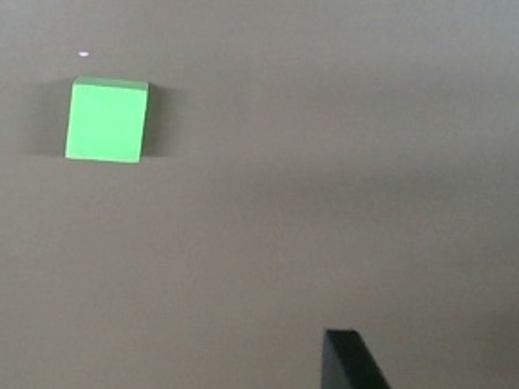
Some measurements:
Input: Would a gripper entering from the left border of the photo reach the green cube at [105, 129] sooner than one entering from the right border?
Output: Yes.
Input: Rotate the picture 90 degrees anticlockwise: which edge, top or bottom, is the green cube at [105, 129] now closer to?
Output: Bottom.
